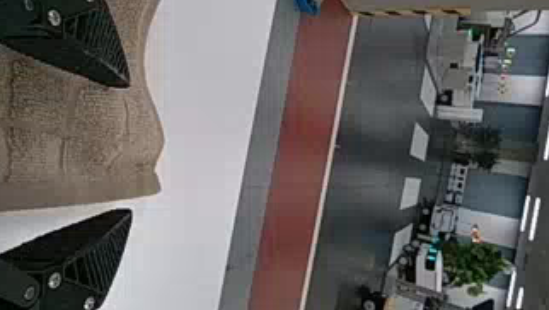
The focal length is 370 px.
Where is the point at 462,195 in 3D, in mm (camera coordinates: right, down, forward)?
(7106, 1512, 14171)

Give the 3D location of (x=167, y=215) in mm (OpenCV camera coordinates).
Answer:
(-80, 45, 277)

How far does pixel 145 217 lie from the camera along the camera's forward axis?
0.26m

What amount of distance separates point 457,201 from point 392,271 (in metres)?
8.80

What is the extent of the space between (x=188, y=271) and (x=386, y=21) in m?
3.88

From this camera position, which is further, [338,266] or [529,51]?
[529,51]

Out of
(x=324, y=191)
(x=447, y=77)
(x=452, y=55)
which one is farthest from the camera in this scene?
(x=447, y=77)

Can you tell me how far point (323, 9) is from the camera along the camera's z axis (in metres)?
2.36

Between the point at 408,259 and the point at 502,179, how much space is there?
8.88 meters

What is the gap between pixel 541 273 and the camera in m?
8.70

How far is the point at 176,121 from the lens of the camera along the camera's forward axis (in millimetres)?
267

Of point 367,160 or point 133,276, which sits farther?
point 367,160

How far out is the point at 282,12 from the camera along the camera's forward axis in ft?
6.29

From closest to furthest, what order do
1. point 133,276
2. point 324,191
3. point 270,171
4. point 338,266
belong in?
point 133,276, point 270,171, point 324,191, point 338,266

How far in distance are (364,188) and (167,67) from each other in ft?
12.82

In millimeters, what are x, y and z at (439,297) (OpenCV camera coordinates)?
(2528, 2194, 5791)

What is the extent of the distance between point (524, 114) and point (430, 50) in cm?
928.0

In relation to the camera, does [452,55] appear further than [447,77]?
No

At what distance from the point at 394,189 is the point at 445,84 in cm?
352.5

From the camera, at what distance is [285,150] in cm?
222.0

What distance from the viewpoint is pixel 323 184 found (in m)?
2.90

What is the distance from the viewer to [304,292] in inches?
114.98

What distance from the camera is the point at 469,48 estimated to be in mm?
7178
